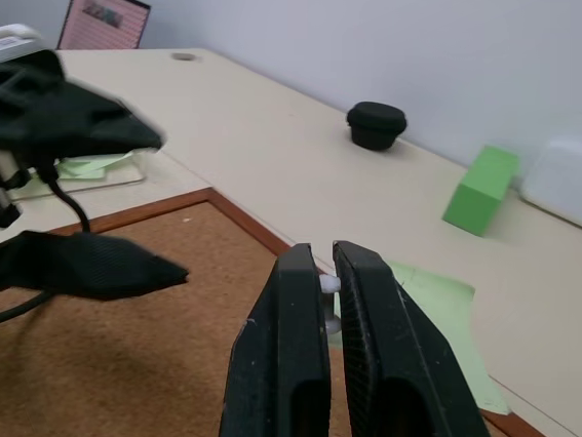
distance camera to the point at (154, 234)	31.3 centimeters
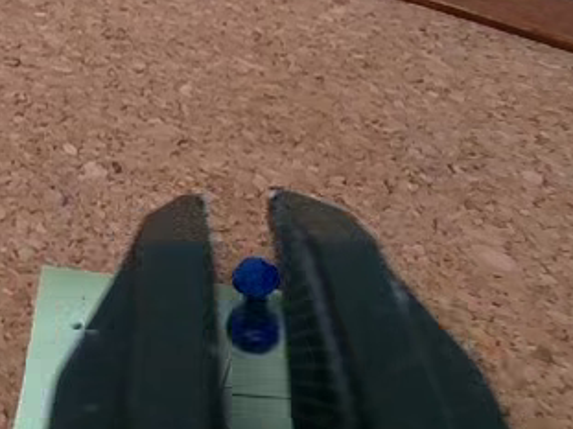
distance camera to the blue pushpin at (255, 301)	10.2 centimeters
